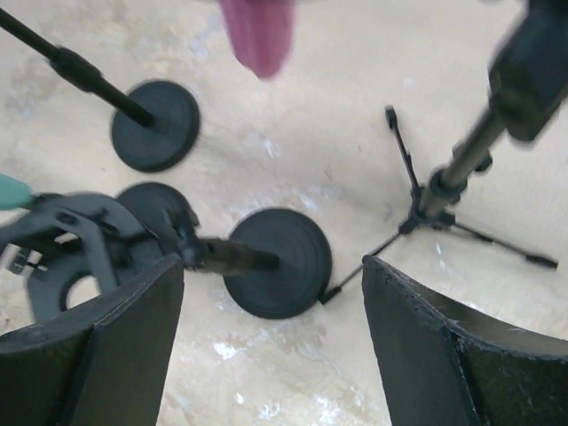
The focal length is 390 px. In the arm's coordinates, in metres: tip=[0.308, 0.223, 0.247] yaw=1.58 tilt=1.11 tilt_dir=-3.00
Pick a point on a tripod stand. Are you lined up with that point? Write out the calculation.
Tripod stand: at (565, 37)
Spot straight below the gripper: (332, 311)
Error right in the image ≈ 0.074 m
Error up in the image ≈ 0.032 m
Image right, in the arm's axes = (cos(yaw), sin(yaw)) = (cos(1.58), sin(1.58)) = (-0.009, 1.000)
Image up, in the arm's axes = (-sin(yaw), cos(yaw)) = (-1.000, -0.009)
Move = error right × image right + error up × image up = 0.074 × (-0.009, 1.000) + 0.032 × (-1.000, -0.009) = (-0.033, 0.074) m
New position = tip + move = (0.308, 0.223) + (-0.033, 0.074) = (0.275, 0.297) m
Distance to move = √((-0.033)² + 0.074²) = 0.081 m
Lined up (within 0.02 m)? 0.081 ≥ 0.02, so no
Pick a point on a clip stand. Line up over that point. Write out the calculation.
Clip stand: at (157, 114)
Spot straight below the gripper: (332, 311)
Error right in the image ≈ -0.182 m
Error up in the image ≈ 0.214 m
Image right, in the arm's axes = (cos(yaw), sin(yaw)) = (cos(1.58), sin(1.58)) = (-0.009, 1.000)
Image up, in the arm's axes = (-sin(yaw), cos(yaw)) = (-1.000, -0.009)
Move = error right × image right + error up × image up = -0.182 × (-0.009, 1.000) + 0.214 × (-1.000, -0.009) = (-0.212, -0.184) m
New position = tip + move = (0.308, 0.223) + (-0.212, -0.184) = (0.096, 0.039) m
Distance to move = √((-0.212)² + (-0.184)²) = 0.281 m
Lined up before the move (within 0.02 m)? 0.281 ≥ 0.02, so no
